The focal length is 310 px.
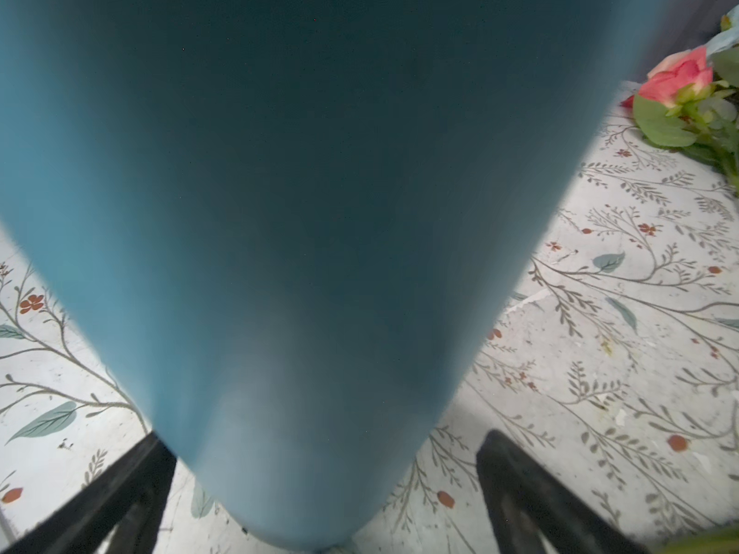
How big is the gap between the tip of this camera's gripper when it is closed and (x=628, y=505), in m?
0.166

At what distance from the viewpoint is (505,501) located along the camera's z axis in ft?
0.293

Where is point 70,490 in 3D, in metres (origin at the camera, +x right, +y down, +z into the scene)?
(-0.150, 0.101, 0.138)

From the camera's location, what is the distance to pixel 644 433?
19.1 centimetres

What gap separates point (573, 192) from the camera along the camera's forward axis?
0.315 metres

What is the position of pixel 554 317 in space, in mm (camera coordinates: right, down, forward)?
(123, 25, 231)

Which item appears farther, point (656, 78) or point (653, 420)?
point (656, 78)

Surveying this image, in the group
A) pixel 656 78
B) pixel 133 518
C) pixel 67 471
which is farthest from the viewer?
pixel 656 78

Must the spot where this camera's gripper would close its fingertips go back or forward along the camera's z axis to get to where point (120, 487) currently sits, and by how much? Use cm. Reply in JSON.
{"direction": "back", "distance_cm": 2.9}

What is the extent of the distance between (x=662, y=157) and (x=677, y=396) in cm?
26.6

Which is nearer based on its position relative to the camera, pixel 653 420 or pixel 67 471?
pixel 67 471

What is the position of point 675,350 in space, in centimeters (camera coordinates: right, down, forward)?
(18.9, 4.3, 22.4)

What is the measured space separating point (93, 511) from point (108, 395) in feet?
0.477

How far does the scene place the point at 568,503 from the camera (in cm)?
7.1

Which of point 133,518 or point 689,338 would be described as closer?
point 133,518

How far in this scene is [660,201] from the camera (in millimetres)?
316

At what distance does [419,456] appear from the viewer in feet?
0.556

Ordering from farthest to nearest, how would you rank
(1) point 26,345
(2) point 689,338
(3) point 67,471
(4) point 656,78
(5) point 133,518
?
(4) point 656,78
(2) point 689,338
(1) point 26,345
(3) point 67,471
(5) point 133,518

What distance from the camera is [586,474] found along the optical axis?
6.91 inches

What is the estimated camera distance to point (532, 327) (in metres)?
0.224

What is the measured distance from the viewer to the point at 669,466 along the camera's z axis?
0.183 m

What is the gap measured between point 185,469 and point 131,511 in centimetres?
9.5

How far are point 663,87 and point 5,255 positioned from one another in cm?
66.6

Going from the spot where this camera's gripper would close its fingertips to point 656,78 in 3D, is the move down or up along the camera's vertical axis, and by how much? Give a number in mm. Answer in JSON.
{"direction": "up", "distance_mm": 258}

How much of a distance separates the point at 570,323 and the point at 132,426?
0.277 metres

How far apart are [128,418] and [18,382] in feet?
0.257

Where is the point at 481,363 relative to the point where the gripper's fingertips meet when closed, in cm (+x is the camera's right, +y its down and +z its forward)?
(8.2, 0.1, 11.0)
